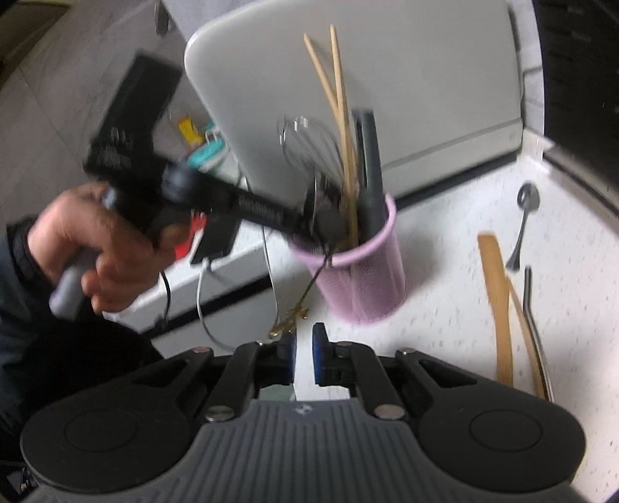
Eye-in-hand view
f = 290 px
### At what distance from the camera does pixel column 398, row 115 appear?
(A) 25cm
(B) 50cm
A

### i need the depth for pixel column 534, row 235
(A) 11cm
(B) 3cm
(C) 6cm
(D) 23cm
D

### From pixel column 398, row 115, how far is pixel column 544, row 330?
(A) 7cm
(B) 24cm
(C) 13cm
B

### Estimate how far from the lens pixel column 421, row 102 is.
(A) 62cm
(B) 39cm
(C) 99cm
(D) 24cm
D

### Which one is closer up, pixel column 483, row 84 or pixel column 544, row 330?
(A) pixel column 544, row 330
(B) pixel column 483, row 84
A

